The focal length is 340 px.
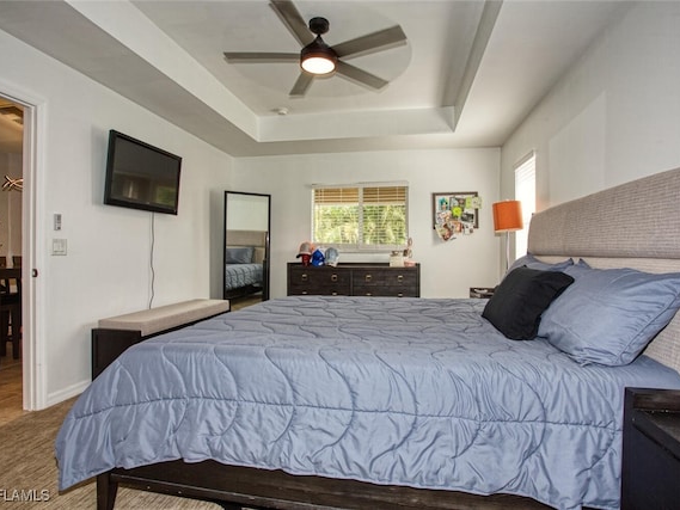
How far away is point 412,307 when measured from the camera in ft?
7.66

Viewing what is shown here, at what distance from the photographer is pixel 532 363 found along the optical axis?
1168 millimetres

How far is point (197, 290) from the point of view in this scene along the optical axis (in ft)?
14.5

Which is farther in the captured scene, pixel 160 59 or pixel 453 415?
pixel 160 59

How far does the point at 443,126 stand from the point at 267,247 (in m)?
2.87

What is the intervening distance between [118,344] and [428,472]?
270cm

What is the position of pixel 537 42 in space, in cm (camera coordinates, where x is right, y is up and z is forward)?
(129, 139, 220)

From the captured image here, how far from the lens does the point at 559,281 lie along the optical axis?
5.12 feet

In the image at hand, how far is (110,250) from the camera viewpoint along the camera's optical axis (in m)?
3.11

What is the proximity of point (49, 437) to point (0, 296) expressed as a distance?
186 cm

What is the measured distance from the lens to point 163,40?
2.73 m

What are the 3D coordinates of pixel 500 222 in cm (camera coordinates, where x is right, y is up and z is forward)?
(161, 32, 340)

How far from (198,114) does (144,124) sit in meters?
0.54

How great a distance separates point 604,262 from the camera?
169 cm

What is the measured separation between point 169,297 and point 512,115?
4.11 metres

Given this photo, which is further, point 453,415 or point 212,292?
point 212,292

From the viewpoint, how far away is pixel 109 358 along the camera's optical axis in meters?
2.84

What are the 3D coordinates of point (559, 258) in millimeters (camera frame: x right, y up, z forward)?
(1453, -24, 2220)

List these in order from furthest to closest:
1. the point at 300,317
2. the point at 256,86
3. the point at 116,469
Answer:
1. the point at 256,86
2. the point at 300,317
3. the point at 116,469

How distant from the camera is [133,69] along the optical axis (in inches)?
106

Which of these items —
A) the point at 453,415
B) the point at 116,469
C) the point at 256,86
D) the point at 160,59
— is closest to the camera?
the point at 453,415

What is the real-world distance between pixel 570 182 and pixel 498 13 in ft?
4.31

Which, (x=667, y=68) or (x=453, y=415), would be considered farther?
(x=667, y=68)
